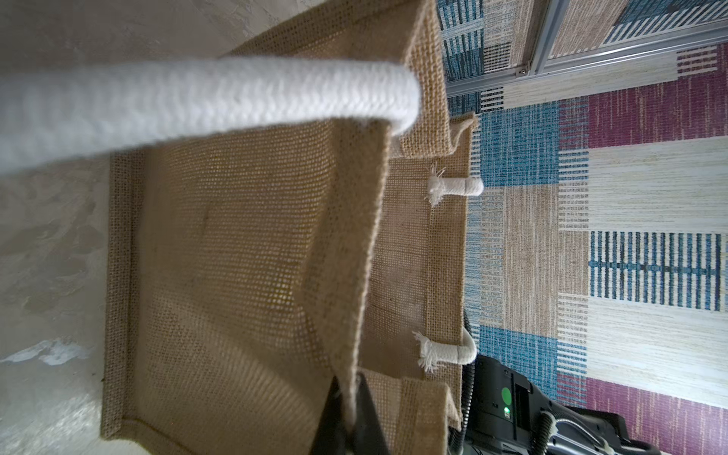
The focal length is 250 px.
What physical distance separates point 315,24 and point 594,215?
859 mm

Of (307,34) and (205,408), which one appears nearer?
(307,34)

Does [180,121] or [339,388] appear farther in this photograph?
[339,388]

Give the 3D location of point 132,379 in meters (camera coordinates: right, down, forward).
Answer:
(-0.177, 0.116, 0.200)

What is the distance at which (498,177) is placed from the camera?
30.43 inches

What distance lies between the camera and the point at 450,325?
0.244 m

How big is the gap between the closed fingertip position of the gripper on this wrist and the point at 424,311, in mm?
176

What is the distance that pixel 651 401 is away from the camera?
617 millimetres

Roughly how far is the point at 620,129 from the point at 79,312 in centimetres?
102.8

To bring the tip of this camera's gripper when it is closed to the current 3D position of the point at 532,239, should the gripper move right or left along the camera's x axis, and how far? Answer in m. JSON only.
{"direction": "right", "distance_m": 0.505}

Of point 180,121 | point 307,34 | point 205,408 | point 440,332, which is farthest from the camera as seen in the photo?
point 440,332

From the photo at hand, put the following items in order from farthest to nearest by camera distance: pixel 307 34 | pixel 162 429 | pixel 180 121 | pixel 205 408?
pixel 162 429 → pixel 205 408 → pixel 307 34 → pixel 180 121

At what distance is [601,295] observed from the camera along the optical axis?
66.0 cm

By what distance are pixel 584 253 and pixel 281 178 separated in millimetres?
863

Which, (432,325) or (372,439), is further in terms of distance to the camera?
(432,325)

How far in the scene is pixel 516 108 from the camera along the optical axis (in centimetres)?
75.1

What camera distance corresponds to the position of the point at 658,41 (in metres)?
0.577

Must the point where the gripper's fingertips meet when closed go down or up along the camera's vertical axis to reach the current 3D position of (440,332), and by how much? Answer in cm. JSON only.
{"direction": "down", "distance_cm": 5.0}

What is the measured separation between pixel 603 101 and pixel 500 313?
23.64 inches

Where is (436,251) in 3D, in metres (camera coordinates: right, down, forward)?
(0.078, 0.026, 0.251)

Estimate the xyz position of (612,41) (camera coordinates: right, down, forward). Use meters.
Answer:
(0.614, -0.406, 0.609)

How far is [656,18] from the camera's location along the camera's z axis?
538 mm

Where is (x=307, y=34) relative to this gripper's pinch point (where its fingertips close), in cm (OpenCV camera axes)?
(-2.1, -12.4, 1.1)

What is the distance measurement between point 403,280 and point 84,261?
26.1 cm

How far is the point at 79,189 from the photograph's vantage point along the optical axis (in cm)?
17.8

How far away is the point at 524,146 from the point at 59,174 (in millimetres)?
913

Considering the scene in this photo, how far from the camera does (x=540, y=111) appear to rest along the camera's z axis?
0.723m
